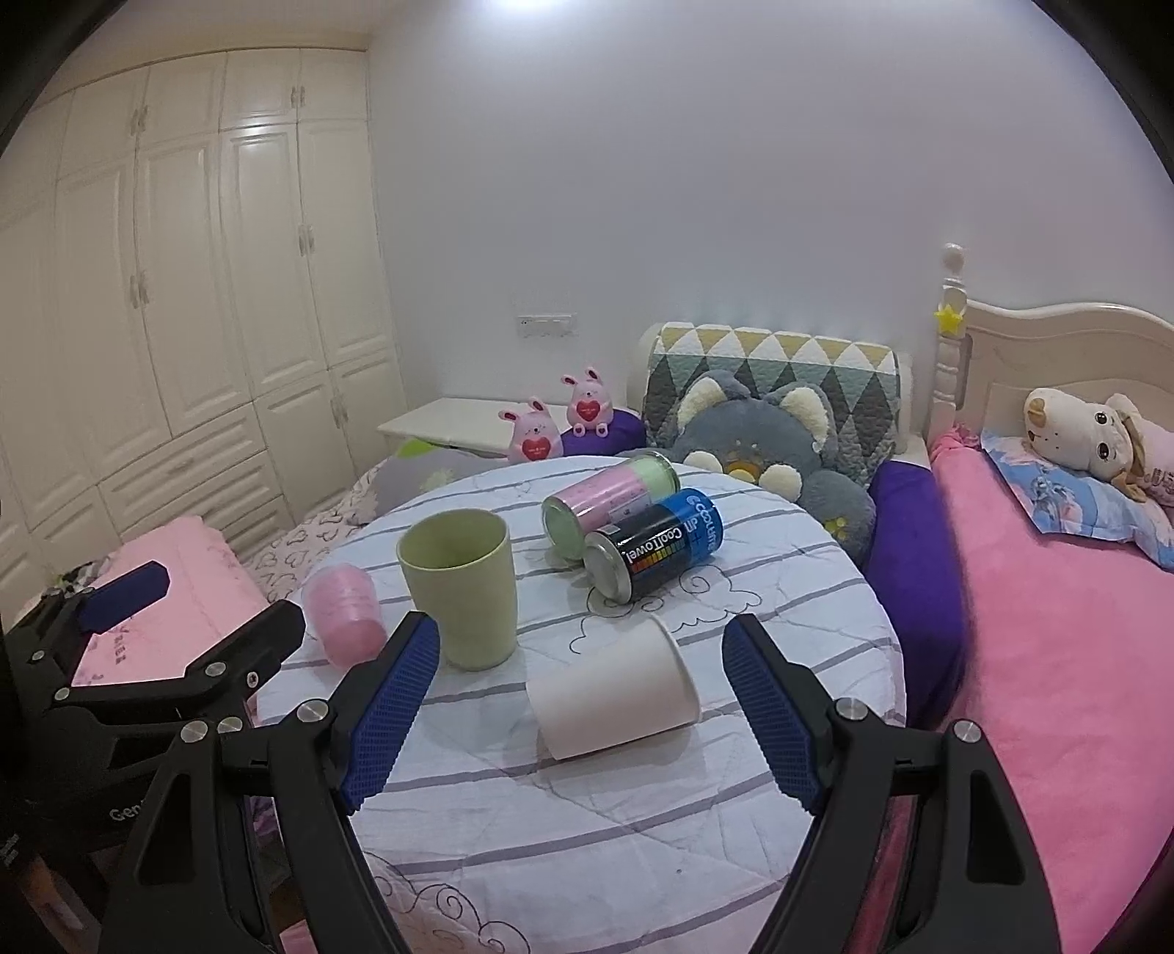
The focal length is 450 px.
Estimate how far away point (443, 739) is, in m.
0.259
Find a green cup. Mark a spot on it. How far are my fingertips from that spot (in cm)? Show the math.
Where the fingertips would meet: at (582, 626), depth: about 12.9 cm
Green cup: at (459, 585), depth: about 26.9 cm
Ahead = object depth - fingertip depth = 26.9 - 12.9 = 14.0 cm
Right of the fingertips: about -7.4 cm
Down from the fingertips: about 1.5 cm
Distance = sqrt(ahead^2 + right^2 + down^2) = sqrt(14.0^2 + (-7.4)^2 + 1.5^2) = 15.9 cm
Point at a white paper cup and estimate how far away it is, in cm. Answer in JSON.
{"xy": [612, 688], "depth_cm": 22.8}
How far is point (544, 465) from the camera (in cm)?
62.3
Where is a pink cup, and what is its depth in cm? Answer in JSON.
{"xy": [343, 616], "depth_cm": 29.7}
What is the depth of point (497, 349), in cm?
169.4
